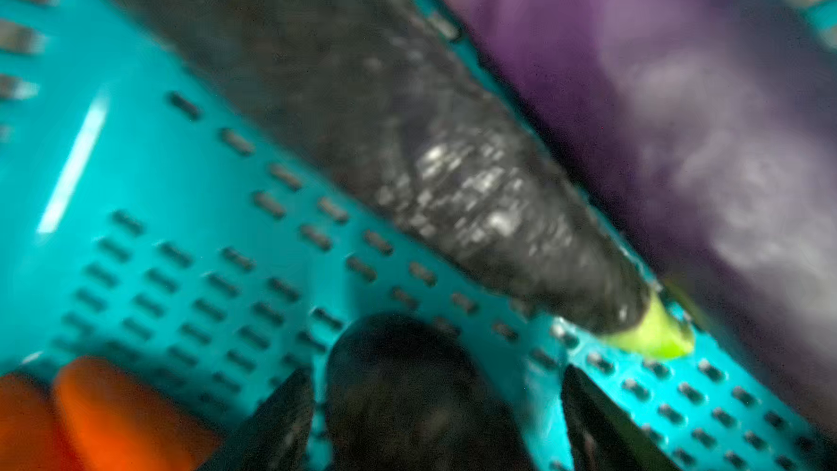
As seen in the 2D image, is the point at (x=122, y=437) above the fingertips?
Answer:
nope
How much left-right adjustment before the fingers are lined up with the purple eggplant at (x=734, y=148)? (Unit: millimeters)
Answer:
right: 45 mm
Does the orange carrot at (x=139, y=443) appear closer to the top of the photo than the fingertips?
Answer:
nope
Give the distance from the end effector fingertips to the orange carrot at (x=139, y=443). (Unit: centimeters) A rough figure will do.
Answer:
approximately 8 cm
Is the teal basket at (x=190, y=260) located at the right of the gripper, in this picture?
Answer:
nope
